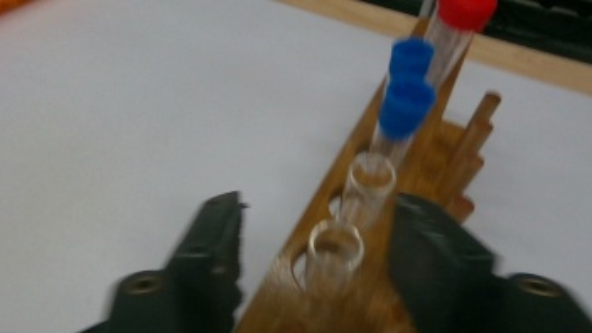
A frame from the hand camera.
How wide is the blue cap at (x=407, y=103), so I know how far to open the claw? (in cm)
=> 1.5 centimetres
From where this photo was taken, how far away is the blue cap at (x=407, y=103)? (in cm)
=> 12.8 centimetres
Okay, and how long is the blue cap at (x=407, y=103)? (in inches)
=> 0.9 inches
